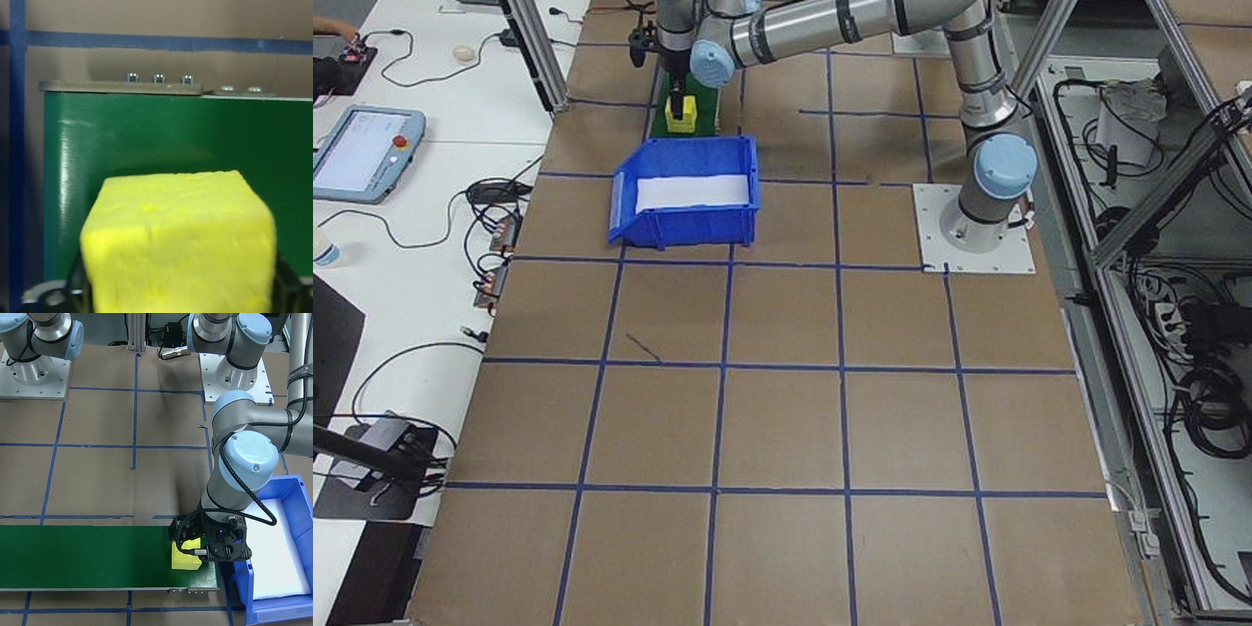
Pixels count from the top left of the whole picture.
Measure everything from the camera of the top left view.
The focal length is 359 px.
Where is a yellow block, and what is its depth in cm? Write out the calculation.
Position in the image: (179, 243)
Edge pixels: (80, 241), (276, 241)
Size in the image = 276 - 80 = 196 px
Real size ≈ 6.8 cm
Depth = focal length · real size / size in the image = 359 · 6.8 / 196 = 12.5 cm
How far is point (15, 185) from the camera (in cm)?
24.5
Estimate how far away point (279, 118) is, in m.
0.183
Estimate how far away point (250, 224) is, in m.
0.123
